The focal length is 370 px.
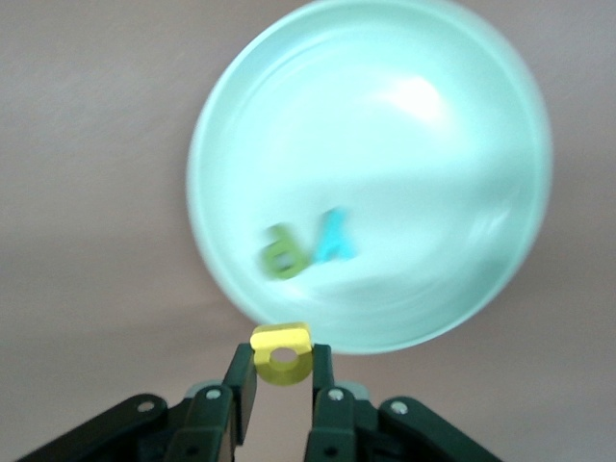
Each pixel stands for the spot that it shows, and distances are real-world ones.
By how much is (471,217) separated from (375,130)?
0.08 meters

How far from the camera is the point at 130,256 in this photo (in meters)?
0.23

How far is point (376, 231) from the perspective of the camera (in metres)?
0.23

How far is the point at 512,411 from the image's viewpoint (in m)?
0.27

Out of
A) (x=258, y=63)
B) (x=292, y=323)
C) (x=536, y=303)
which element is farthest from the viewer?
(x=536, y=303)

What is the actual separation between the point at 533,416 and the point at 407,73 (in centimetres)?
26.2

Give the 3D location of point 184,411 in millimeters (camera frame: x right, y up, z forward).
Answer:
(-39, -55, 114)

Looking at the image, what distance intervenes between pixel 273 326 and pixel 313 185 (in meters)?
0.10

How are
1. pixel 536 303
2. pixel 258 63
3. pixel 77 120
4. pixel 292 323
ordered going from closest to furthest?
pixel 292 323
pixel 258 63
pixel 77 120
pixel 536 303

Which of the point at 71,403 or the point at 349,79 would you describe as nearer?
the point at 349,79

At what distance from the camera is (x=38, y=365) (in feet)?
0.82

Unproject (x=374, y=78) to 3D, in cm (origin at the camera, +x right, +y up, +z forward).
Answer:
(3.6, 8.7, 20.9)

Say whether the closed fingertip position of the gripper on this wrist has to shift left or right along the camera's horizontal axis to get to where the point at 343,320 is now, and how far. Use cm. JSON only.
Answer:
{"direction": "right", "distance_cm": 3.2}

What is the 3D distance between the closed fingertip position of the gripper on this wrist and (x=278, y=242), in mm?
84

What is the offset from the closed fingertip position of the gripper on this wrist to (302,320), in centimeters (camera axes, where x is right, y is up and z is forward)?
(0.6, 0.5, 6.7)

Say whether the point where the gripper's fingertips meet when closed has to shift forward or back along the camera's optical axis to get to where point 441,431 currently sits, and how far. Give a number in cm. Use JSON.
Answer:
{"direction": "back", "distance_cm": 6.5}

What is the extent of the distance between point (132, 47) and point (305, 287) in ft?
0.56

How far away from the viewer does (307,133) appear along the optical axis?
0.22 metres

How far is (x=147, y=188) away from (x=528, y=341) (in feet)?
0.91

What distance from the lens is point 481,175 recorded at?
222mm

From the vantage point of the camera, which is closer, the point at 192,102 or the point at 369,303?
the point at 192,102

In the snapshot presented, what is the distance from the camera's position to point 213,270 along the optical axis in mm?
240

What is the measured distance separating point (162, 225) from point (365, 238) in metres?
0.13

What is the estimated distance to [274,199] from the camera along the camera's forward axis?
0.735ft

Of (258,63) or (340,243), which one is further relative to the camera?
(340,243)

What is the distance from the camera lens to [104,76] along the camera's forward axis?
21.0 centimetres

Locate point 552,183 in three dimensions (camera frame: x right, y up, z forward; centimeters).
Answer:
(15.4, 3.1, 23.5)
